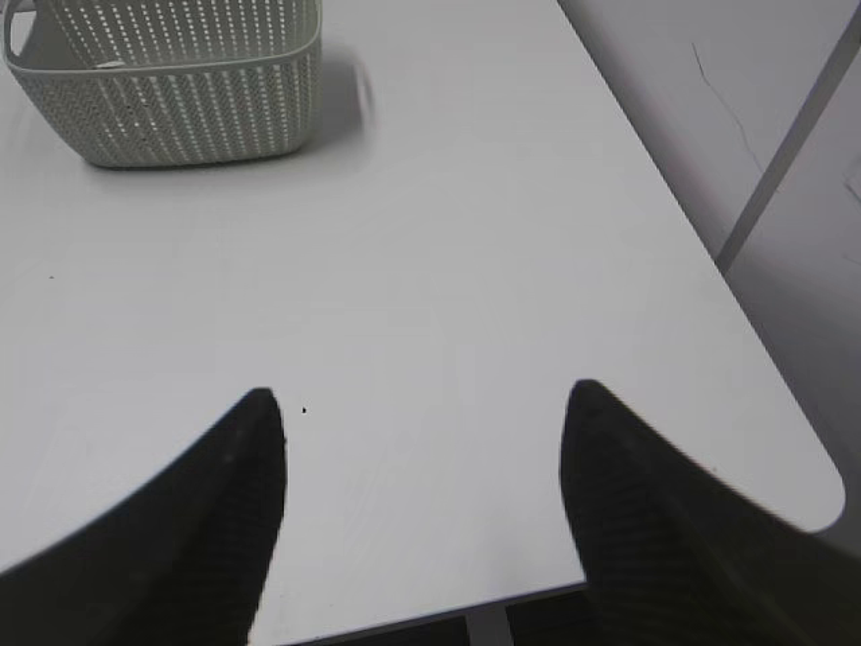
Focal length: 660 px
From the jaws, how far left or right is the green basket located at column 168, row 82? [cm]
left 15.7cm
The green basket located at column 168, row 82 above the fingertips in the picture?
yes
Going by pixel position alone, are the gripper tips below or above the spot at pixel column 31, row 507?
above
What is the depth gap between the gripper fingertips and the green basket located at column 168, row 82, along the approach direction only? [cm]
around 34.5cm
